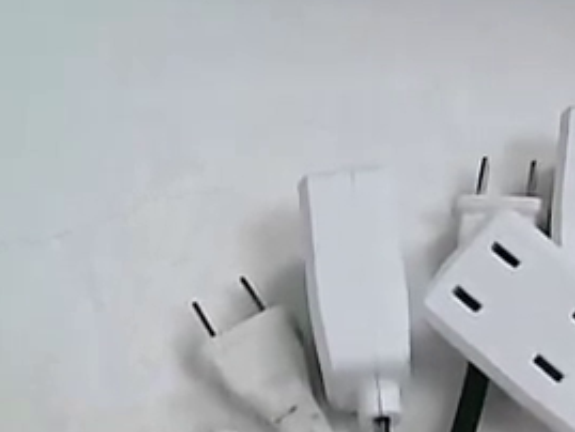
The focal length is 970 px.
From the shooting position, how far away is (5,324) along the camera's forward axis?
23.3 centimetres

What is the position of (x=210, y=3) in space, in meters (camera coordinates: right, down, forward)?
(-0.021, -0.059, 0.282)

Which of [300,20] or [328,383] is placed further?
[300,20]

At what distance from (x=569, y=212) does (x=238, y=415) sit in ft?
0.28

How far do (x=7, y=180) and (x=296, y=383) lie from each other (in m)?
0.10

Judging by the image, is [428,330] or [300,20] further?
[300,20]

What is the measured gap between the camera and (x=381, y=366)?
186mm

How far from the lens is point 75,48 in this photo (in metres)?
0.28

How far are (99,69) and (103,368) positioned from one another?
0.09m

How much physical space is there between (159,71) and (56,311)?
74mm

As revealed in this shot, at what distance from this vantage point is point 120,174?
253 millimetres

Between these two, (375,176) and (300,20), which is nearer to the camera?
(375,176)

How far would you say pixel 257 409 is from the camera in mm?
201

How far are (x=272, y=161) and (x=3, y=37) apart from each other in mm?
91

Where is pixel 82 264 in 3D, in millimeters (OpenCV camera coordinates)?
(-48, 12, 240)

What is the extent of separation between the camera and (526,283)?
0.18 metres

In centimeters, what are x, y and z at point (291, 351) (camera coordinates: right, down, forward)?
(0.1, 2.9, 20.5)

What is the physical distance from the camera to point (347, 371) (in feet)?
0.61

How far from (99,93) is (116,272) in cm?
5.8

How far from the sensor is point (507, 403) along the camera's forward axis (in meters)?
0.20

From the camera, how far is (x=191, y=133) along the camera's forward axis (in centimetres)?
25.7
